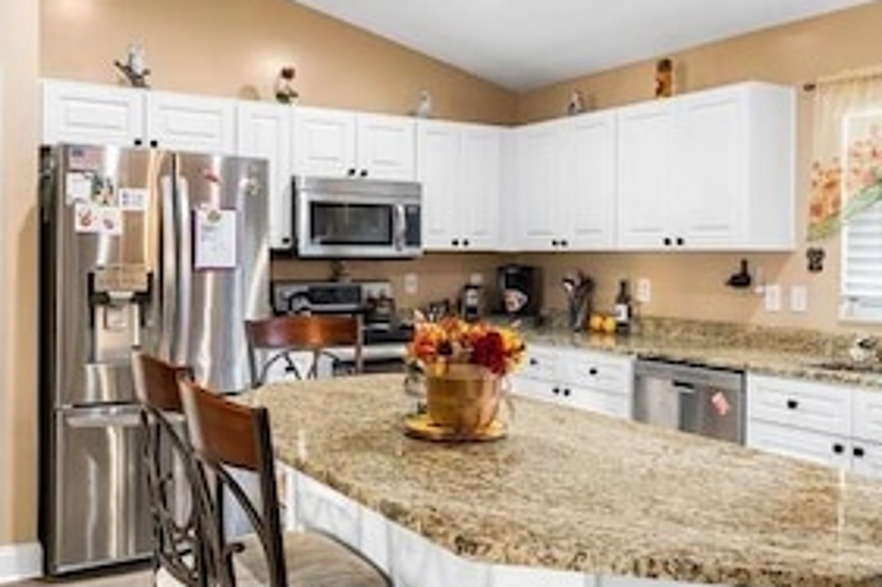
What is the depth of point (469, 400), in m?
2.00
